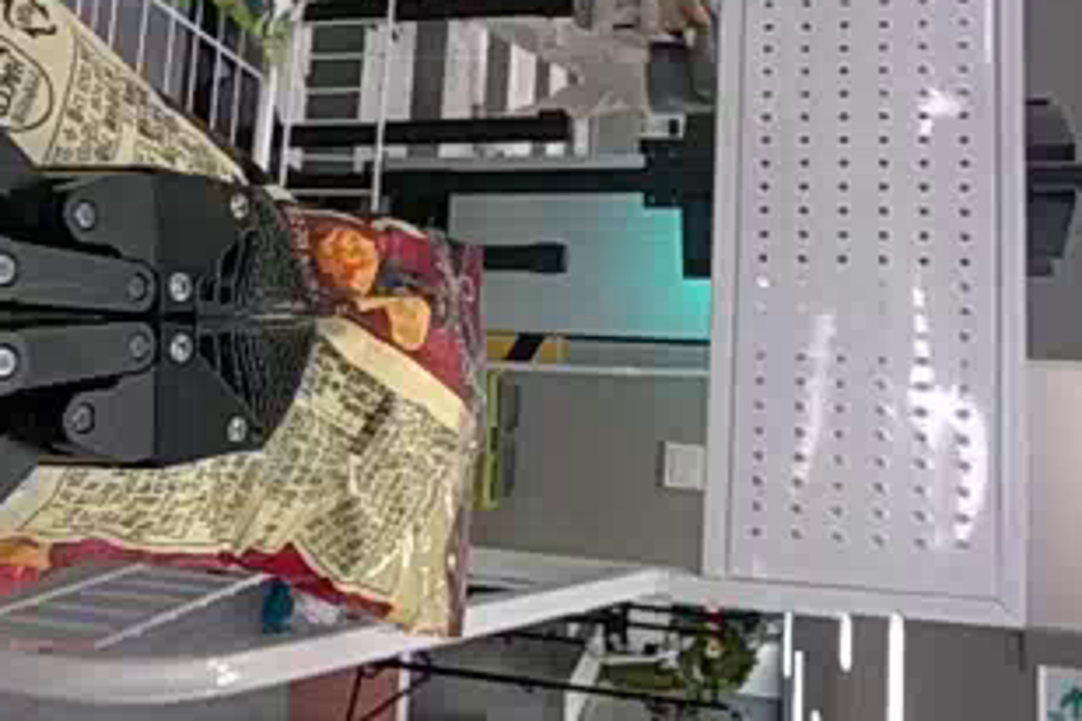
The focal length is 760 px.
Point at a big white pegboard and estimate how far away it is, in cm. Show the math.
Position in the image: (866, 246)
Endpoints: (716, 259), (1024, 259)
Apparent size = 1024 - 716 = 308 px
Physical size: about 19.7 cm
Depth = focal length * physical size / apparent size = 760 * 19.7 / 308 = 48.6 cm
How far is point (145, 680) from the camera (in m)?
0.26
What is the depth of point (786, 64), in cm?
53.7
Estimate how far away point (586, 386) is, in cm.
215.6
